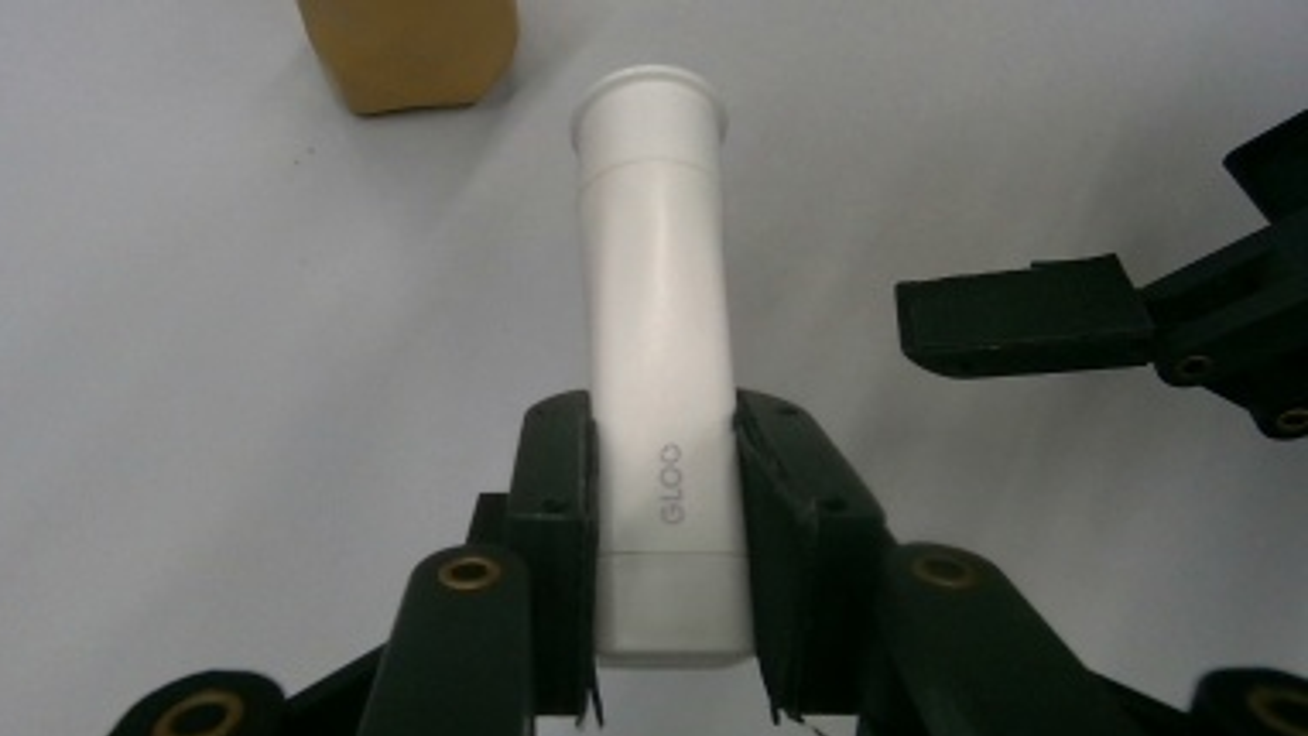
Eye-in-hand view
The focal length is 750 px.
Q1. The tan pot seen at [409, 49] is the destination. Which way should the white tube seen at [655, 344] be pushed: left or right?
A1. Left.

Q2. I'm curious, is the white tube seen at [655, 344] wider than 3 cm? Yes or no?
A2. No.

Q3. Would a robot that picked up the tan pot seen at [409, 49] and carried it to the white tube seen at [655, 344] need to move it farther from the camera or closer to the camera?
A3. Closer.

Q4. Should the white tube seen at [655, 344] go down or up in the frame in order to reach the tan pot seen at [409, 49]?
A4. Up.

